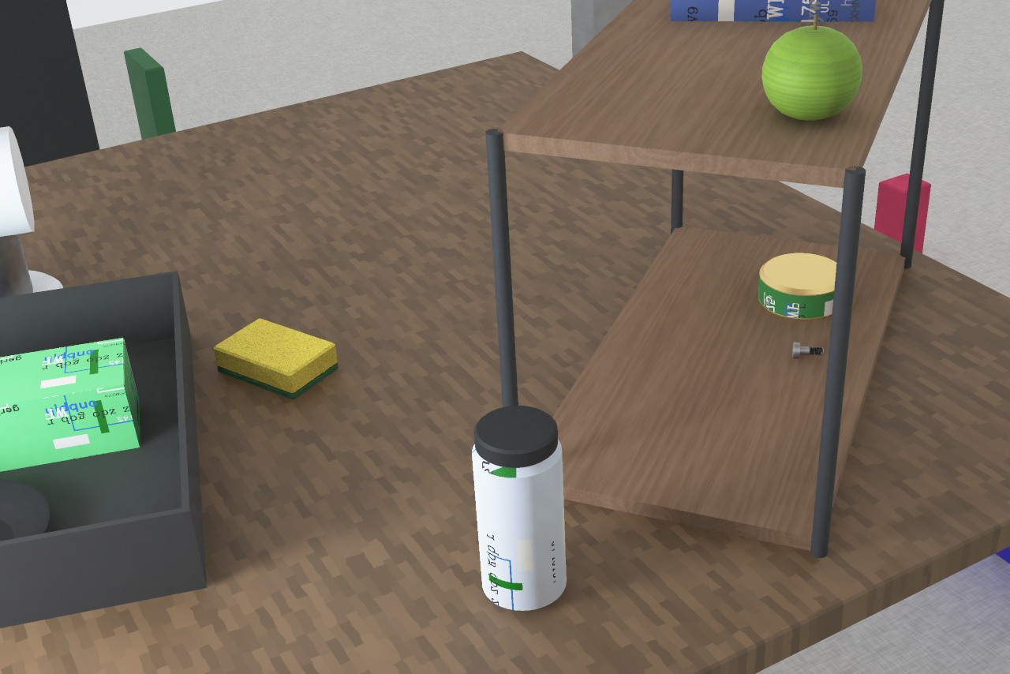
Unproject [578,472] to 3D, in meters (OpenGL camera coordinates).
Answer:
(0.061, -0.112, -1.071)

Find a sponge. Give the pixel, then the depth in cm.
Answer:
(276, 358), 122.2 cm

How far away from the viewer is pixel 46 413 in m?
1.108

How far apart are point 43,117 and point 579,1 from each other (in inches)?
67.37

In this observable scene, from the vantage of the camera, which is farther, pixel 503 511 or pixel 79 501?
pixel 79 501

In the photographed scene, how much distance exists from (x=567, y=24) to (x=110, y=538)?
13.891 feet

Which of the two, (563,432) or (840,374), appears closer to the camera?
(840,374)

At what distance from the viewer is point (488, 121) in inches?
70.80

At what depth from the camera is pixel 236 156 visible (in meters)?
1.736

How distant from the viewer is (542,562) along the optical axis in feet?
3.029

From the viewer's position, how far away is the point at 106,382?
1.113m

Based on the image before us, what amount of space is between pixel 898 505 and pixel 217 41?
437.8cm

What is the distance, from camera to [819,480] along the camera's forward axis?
0.950m

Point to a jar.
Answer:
(520, 507)

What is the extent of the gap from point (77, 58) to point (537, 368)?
2274mm

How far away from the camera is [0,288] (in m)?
1.298

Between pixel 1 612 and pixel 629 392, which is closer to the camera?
pixel 1 612

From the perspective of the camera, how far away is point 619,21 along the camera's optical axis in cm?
112.1

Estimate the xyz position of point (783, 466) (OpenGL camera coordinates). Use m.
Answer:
(0.230, -0.107, -1.063)
